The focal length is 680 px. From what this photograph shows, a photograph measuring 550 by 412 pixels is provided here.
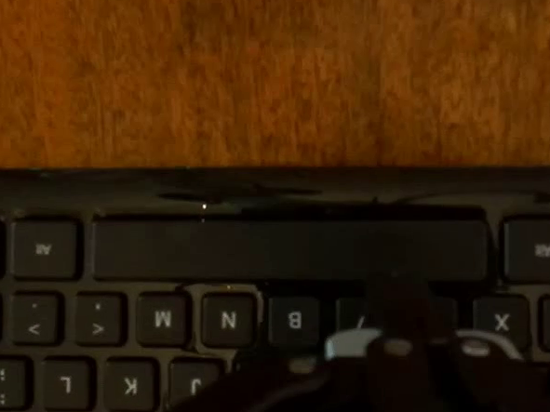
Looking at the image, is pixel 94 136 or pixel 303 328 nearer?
pixel 303 328

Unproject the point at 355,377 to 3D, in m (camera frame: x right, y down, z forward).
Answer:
(0.015, 0.032, 0.124)

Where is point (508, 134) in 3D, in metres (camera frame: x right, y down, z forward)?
(0.069, -0.021, 0.205)

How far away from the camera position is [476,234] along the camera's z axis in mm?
189

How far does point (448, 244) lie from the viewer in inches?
7.45

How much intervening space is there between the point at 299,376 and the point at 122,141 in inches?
4.73

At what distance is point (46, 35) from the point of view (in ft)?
0.701

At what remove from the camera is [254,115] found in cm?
21.0

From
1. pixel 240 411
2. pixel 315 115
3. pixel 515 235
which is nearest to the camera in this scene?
pixel 240 411

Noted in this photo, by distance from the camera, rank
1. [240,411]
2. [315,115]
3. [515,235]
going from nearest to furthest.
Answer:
[240,411]
[515,235]
[315,115]

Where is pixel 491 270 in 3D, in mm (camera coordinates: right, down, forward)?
(60, 18, 190)

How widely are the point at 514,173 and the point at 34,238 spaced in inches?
5.45

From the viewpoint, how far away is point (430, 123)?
20.6 cm

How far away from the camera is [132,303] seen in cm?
19.6

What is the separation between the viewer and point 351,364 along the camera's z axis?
0.425 feet

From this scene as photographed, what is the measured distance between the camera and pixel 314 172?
199 mm

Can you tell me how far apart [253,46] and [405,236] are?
0.242 feet

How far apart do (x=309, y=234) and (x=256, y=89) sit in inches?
1.94

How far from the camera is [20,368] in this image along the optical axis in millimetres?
194

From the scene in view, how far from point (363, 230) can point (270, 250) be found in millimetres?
27

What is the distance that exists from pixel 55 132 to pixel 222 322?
3.16 inches

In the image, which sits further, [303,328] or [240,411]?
[303,328]

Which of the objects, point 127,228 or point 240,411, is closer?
point 240,411
